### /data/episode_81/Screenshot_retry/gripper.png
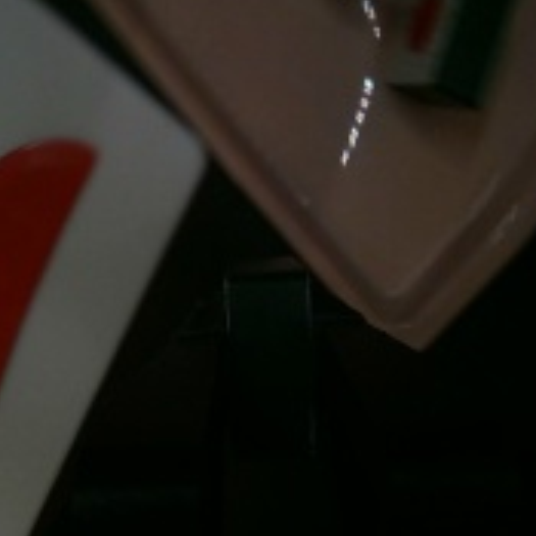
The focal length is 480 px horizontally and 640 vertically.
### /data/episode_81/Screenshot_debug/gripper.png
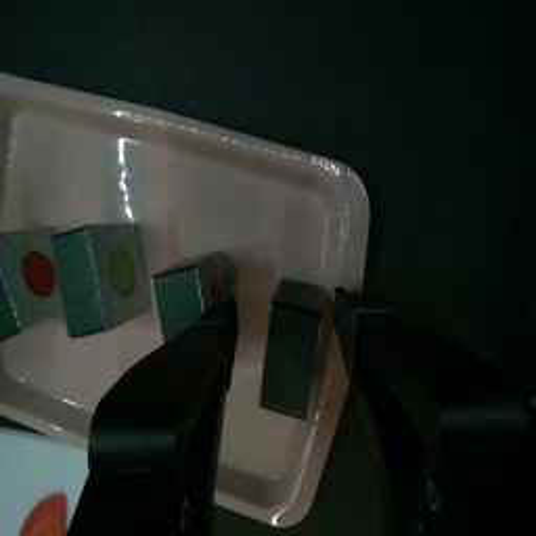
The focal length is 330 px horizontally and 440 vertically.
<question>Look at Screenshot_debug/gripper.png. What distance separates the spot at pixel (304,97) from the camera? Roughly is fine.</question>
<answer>about 6 inches</answer>
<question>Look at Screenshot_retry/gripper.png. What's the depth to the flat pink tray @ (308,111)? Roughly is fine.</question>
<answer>about 8 inches</answer>
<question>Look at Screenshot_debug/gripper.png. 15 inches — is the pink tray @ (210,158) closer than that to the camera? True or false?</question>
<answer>true</answer>
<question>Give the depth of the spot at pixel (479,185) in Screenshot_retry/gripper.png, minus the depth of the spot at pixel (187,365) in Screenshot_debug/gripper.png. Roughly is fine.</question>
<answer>5 inches</answer>
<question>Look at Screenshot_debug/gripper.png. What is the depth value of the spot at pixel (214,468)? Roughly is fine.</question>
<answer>about 4 inches</answer>
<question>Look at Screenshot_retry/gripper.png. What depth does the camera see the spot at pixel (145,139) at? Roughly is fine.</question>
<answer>about 7 inches</answer>
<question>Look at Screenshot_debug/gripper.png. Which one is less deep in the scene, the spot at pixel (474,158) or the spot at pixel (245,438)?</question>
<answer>the spot at pixel (474,158)</answer>
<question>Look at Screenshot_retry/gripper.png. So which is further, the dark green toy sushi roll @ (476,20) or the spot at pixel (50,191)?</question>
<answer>the spot at pixel (50,191)</answer>
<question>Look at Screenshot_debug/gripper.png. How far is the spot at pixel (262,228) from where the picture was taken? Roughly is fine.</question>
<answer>about 7 inches</answer>
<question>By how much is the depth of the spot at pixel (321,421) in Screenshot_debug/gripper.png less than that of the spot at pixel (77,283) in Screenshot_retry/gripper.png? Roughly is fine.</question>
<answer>1 inch</answer>
